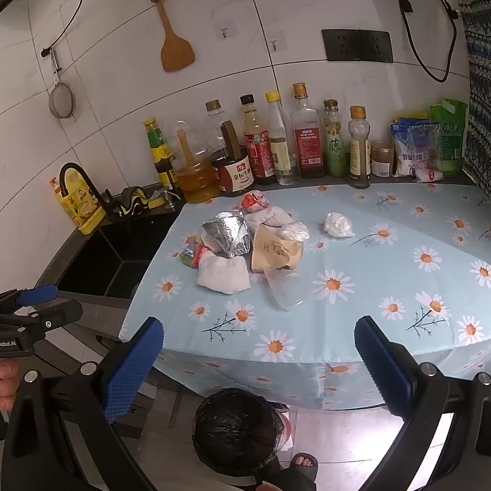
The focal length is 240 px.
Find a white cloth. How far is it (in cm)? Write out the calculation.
Position in the image: (222, 275)
Edges: (198, 268), (248, 277)
Size in pixels = sqrt((248 - 198)^2 + (277 - 268)^2) = 51 px
Physical size ≈ 8.7 cm
Distance from the camera = focal length * physical size / size in pixels = 240 * 8.7 / 51 = 40.9 cm
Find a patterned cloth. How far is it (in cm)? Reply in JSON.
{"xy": [437, 268], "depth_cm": 31.9}
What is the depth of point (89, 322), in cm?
41.9
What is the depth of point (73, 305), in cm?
15.6
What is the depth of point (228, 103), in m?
0.529
